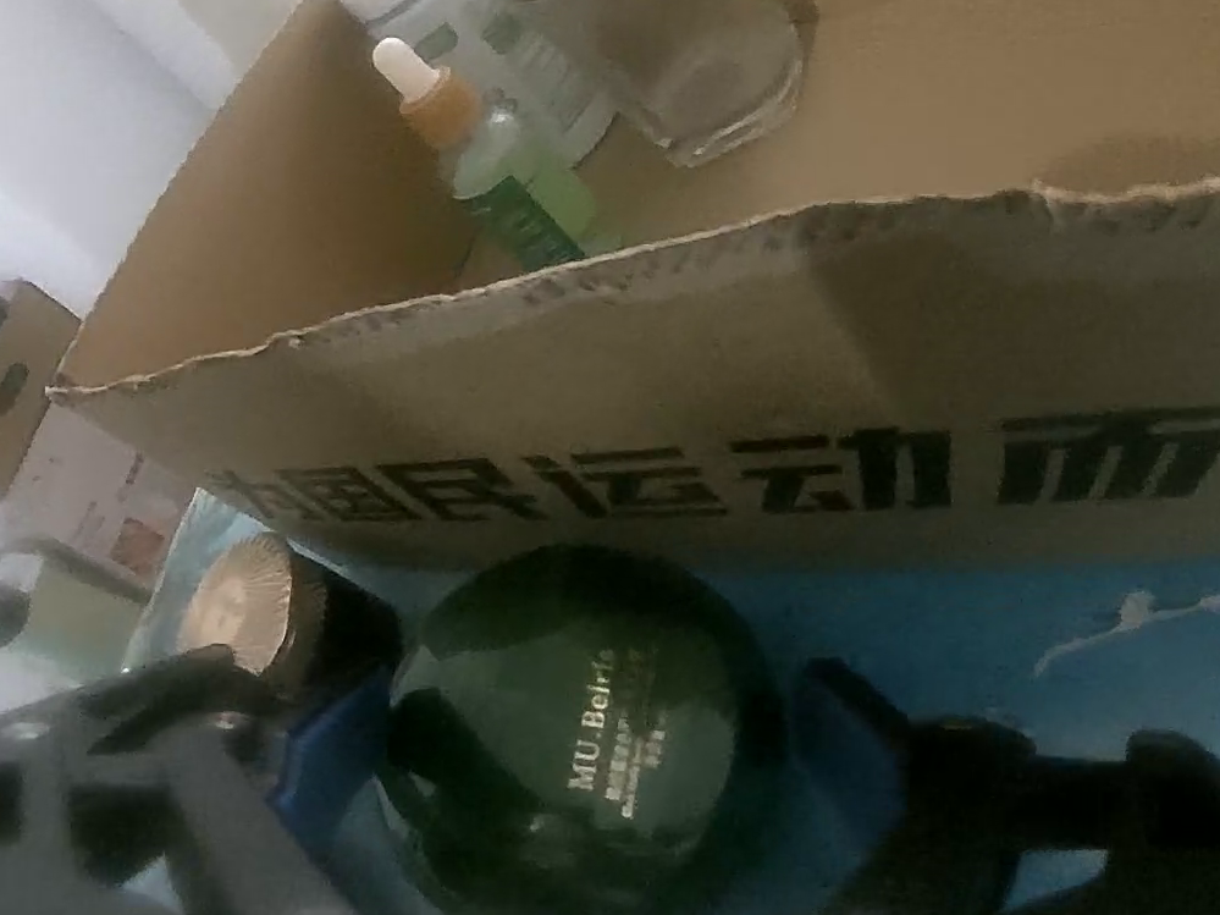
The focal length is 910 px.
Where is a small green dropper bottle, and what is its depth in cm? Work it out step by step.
Position in the image: (503, 175)
Endpoints: (451, 185), (521, 118)
Apparent size = sqrt((521 - 451)^2 + (185 - 118)^2) = 97 px
Real size: about 3.0 cm
Distance from the camera = focal length * real size / apparent size = 910 * 3.0 / 97 = 28.1 cm
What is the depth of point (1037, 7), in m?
0.245
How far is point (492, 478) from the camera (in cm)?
15.8
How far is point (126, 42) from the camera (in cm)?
96.5
